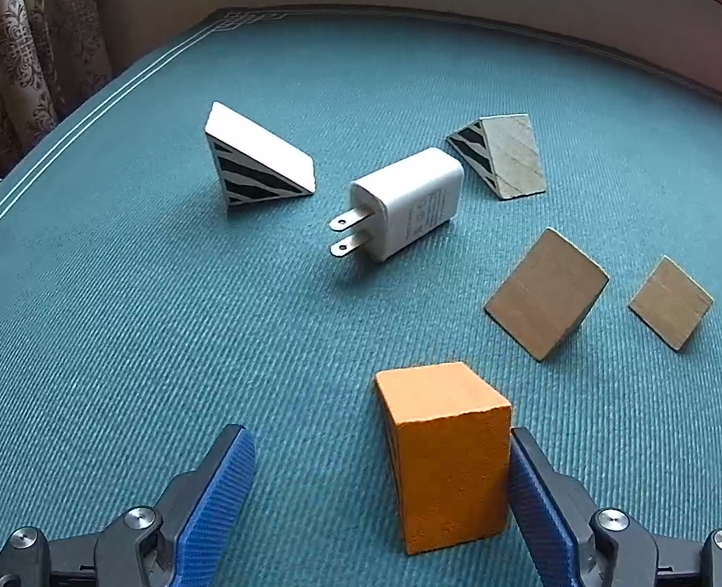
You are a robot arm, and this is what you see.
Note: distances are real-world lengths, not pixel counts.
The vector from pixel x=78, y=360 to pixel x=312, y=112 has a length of 7.6 inches.
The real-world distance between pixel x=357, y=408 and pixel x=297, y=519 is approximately 1.5 inches.
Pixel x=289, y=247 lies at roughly 6.9 inches from the camera.
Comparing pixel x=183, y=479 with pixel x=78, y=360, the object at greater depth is pixel x=78, y=360.
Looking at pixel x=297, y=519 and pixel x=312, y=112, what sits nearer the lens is pixel x=297, y=519.
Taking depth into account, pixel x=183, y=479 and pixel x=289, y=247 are 4.3 inches apart.
